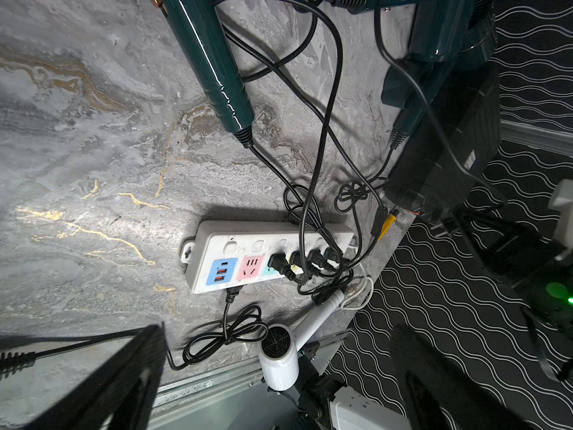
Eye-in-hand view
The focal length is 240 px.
Distance to the camera of the white power strip at <238, 239>, compared with the dark teal blow dryer at <215, 74>: farther.
Decreasing the gripper's distance from the dark teal blow dryer at <215, 74> requires a lateral move to the left.
Along the image's vertical axis, the dark teal blow dryer at <215, 74> is displaced from the white power strip at <238, 239> in this direction: up.
